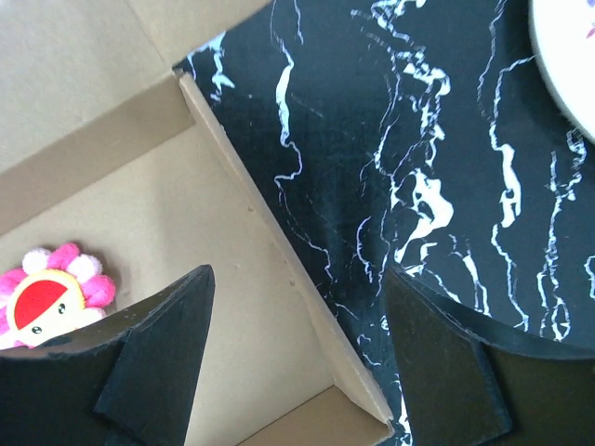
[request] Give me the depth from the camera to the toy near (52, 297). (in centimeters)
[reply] I'd say 18.8 cm.
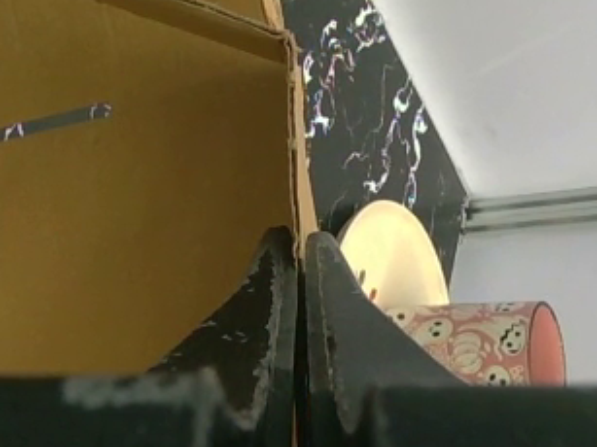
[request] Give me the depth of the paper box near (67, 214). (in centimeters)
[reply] I'd say 22.1 cm.
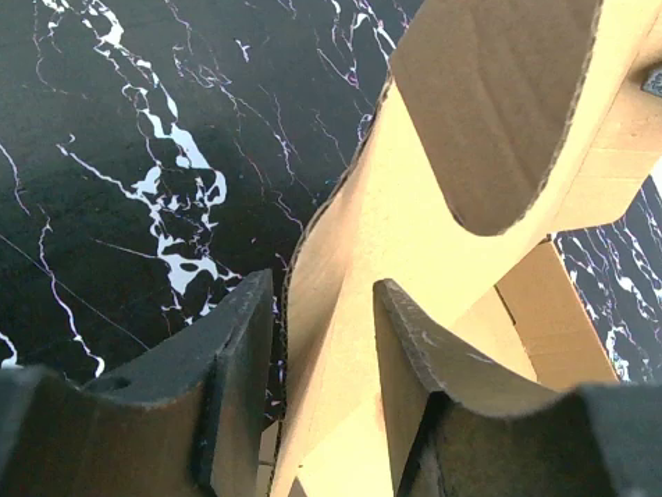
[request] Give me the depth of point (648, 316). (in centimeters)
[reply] I'd say 58.9 cm.
